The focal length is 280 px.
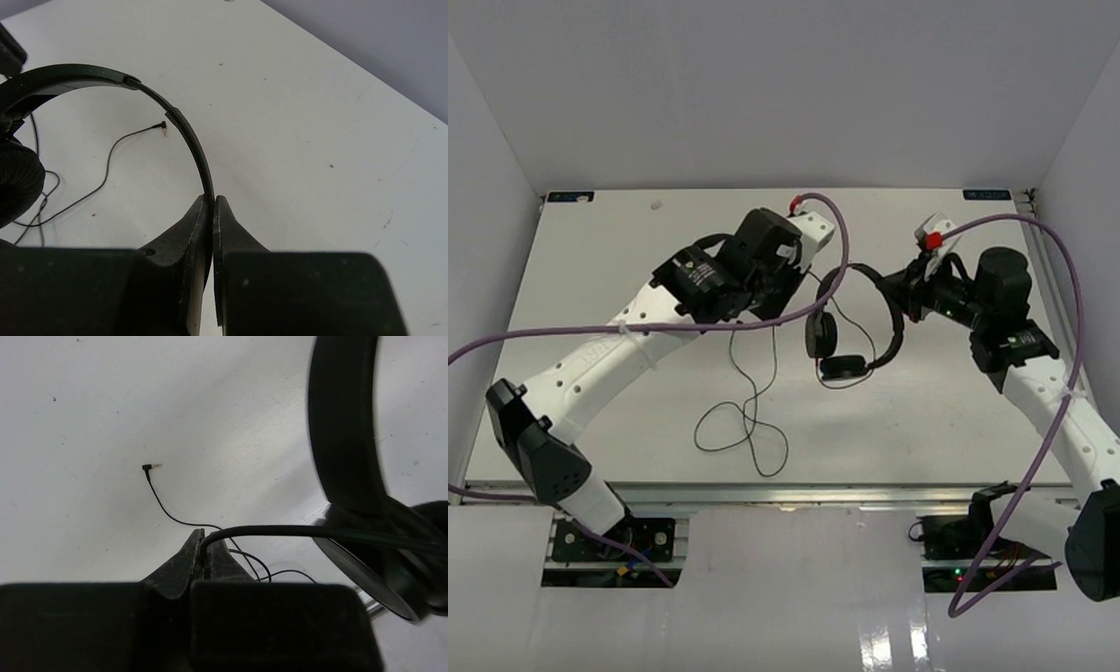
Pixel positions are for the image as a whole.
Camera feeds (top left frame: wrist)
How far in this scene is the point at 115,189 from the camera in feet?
1.346

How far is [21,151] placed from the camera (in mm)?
146

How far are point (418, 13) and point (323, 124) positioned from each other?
0.215 metres

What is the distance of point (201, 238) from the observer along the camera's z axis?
87mm

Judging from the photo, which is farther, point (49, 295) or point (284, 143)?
point (284, 143)

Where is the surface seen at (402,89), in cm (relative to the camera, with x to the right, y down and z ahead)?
(33.0, -15.4, 50.3)

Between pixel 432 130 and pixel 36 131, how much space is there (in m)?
0.673

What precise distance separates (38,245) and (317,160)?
16.66 inches

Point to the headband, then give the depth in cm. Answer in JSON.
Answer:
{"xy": [190, 140], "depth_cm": 12.5}

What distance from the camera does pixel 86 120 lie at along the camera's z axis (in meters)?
0.470

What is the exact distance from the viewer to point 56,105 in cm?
48.7

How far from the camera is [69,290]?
0.101 ft

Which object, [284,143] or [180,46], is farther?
[180,46]

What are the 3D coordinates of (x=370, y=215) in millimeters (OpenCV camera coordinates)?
(210, 63, 391)

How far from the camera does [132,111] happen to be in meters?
0.480

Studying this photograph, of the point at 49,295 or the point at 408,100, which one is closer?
the point at 49,295

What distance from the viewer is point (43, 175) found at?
161mm

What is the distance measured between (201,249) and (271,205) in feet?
1.074
